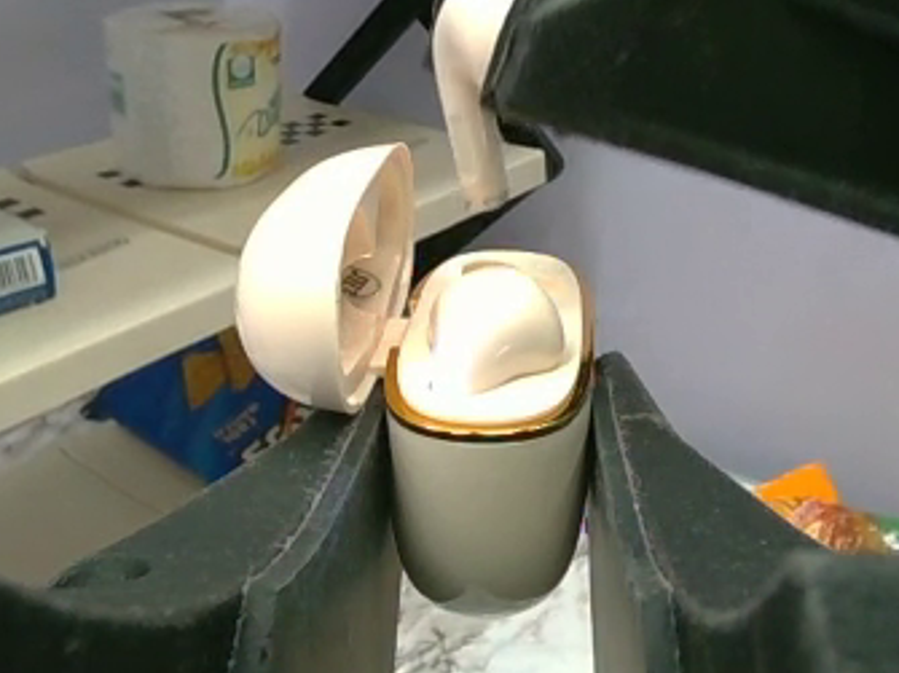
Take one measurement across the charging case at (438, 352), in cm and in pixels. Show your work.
True size ≈ 5.1 cm
Edges: (307, 174), (576, 539)
Size in the image = sqrt((576 - 307)^2 + (539 - 174)^2) = 453 px
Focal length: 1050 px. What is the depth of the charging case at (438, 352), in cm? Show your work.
Depth = focal length * true size / size in the image = 1050 * 5.1 / 453 = 11.8 cm
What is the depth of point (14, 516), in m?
0.662
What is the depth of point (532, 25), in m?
0.117
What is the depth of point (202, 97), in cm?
60.7
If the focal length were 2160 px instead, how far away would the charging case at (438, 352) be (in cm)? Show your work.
Depth = focal length * true size / size in the image = 2160 * 5.1 / 453 = 24.3 cm
